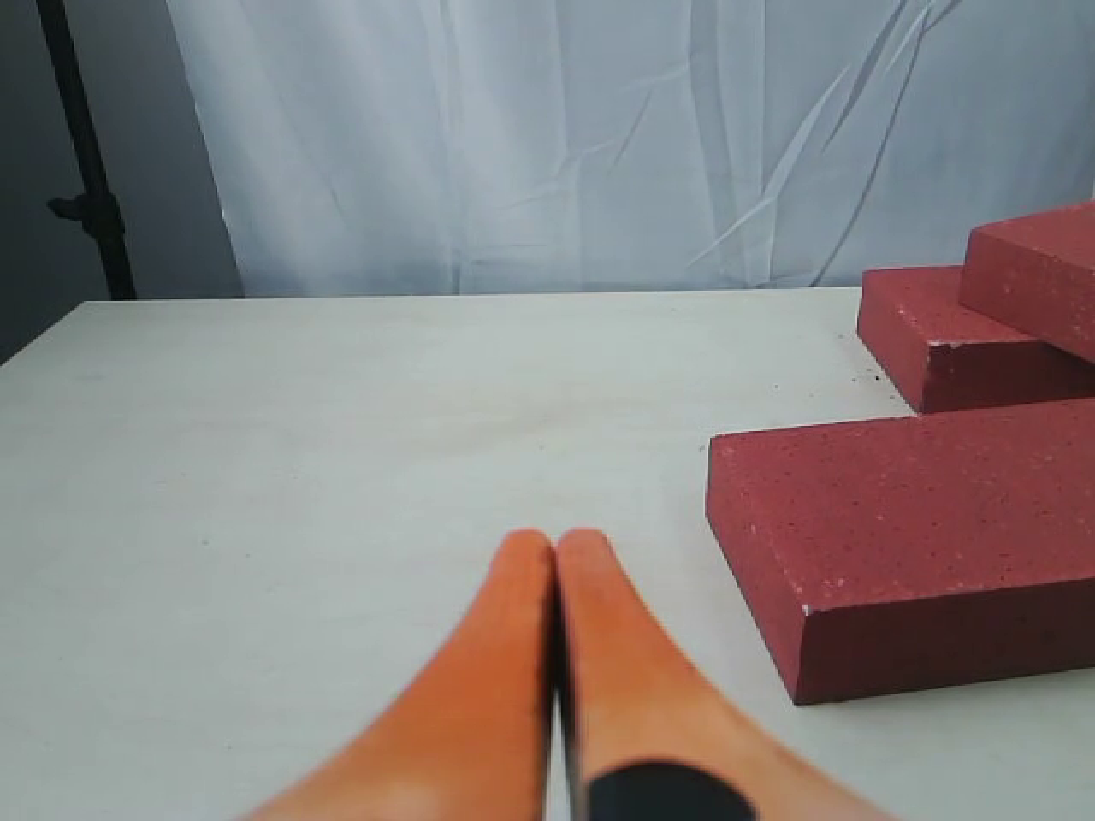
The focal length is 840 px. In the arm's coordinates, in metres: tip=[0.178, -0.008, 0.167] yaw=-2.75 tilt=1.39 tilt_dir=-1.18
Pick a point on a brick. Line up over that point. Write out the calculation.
Brick: pixel (907, 555)
Going straight down, the gripper lands: below the image
Gap right in the image ~ 0.140 m
Gap up in the image ~ 0.159 m
Image right, in the arm's axes = (cos(yaw), sin(yaw)) = (cos(-2.75), sin(-2.75)) = (-0.924, -0.382)
Image up, in the arm's axes = (-sin(yaw), cos(yaw)) = (0.382, -0.924)
Move = gap right * image right + gap up * image up = 0.140 * (-0.924, -0.382) + 0.159 * (0.382, -0.924) = (-0.069, -0.200) m
New position = tip + move = (0.178, -0.008) + (-0.069, -0.200) = (0.109, -0.208) m
Distance to move = sqrt((-0.069)**2 + (-0.200)**2) = 0.212 m
Lined up to begin with (within 0.02 m)? 0.212 >= 0.02, so no
